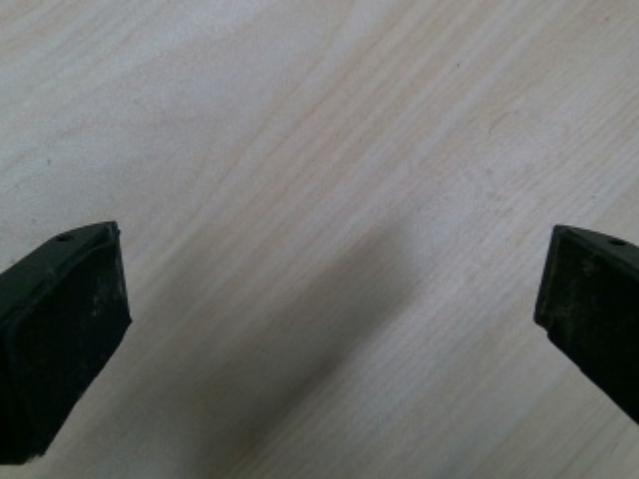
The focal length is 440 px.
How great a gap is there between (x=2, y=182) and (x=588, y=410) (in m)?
0.187

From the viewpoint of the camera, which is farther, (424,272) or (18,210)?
(424,272)

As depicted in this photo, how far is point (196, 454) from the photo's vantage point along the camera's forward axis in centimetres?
11.9

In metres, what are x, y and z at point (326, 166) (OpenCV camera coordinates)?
(0.002, -0.021, 0.126)

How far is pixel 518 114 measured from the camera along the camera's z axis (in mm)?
138

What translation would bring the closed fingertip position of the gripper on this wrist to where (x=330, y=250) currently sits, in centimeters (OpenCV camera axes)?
(-0.2, 0.1, 1.4)

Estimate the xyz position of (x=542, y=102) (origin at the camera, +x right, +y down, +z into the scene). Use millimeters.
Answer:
(70, -43, 140)

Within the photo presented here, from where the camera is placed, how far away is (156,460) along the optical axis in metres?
0.117

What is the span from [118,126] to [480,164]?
0.106 metres

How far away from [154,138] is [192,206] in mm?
21

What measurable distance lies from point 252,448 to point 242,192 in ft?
0.237

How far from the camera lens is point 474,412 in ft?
0.444

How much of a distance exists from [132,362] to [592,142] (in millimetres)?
156

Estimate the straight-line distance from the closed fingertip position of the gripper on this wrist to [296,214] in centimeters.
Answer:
1.9

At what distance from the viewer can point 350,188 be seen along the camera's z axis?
12.7cm

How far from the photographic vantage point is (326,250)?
4.95 inches

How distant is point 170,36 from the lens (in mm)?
117

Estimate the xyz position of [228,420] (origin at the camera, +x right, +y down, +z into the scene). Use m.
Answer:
(-0.026, 0.051, 0.120)

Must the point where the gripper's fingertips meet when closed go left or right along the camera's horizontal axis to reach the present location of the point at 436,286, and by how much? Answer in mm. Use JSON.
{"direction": "right", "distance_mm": 30}

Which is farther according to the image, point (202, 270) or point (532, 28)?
point (532, 28)

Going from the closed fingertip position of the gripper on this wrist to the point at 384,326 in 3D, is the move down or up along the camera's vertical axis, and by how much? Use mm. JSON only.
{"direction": "down", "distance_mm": 24}

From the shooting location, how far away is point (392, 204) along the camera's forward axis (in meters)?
0.130

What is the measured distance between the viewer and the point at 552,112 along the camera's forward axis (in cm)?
14.0

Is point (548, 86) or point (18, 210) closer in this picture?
point (18, 210)
